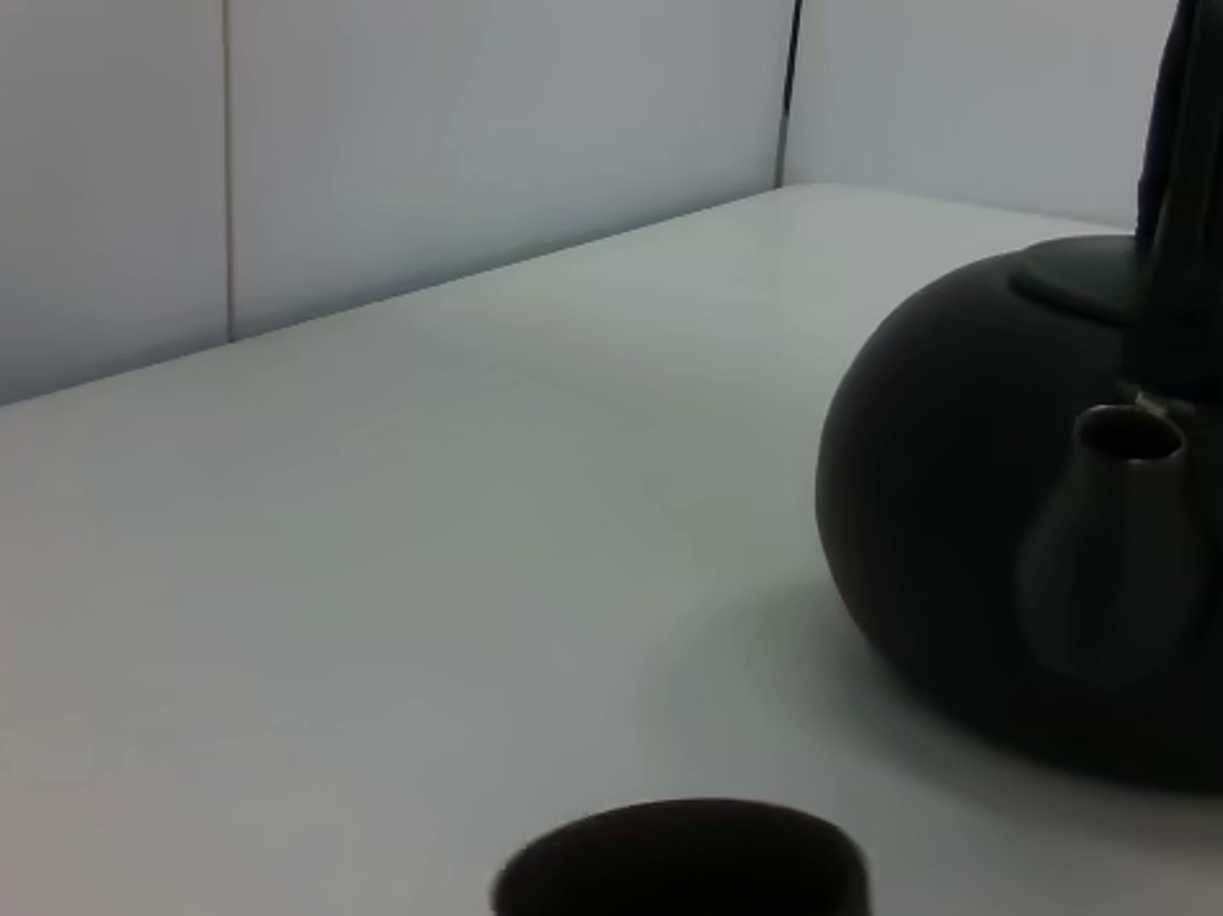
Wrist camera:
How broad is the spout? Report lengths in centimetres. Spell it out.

three centimetres

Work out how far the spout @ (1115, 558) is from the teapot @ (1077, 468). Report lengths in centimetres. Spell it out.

two centimetres

